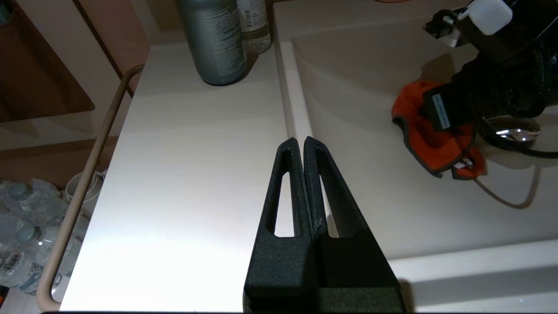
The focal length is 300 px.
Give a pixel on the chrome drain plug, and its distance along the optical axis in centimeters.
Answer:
[511, 129], 37.4 centimeters

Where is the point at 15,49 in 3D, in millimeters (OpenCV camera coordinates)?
(-459, -187, 499)

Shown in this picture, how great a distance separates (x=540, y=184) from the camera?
0.35 meters

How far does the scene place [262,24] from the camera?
1.529 ft

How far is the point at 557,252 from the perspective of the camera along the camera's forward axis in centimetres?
20.0

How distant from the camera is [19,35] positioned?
484 mm

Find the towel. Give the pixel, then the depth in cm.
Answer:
[420,133], 37.7 cm

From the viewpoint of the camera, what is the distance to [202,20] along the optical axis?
0.36m

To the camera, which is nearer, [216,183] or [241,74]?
[216,183]

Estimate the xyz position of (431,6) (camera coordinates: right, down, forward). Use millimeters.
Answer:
(219, -217, 425)

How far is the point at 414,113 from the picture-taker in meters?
0.38

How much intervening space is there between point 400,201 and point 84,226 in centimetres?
39.1

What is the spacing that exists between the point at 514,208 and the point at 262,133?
1.013 ft

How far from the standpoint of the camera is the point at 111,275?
264 mm

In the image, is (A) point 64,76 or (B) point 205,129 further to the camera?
(A) point 64,76

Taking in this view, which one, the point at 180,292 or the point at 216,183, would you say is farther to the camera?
the point at 216,183

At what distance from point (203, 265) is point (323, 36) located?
13.33 inches

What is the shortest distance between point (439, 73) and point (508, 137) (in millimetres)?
141

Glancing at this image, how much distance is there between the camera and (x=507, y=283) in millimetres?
212
